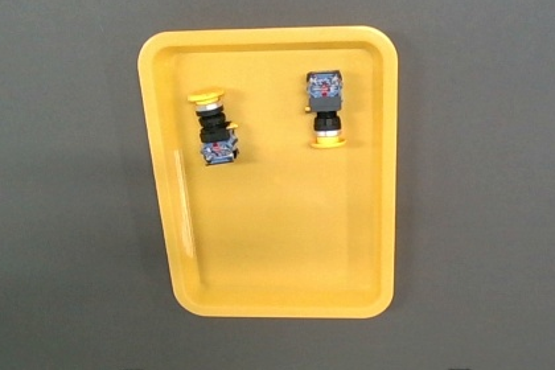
Operator: would the yellow tray be more than 40 cm across
Format: JSON
Robot: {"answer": false}
Operator: How far away from the viewer does the yellow tray sit, in cm? Format: JSON
Robot: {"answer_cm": 61.4}
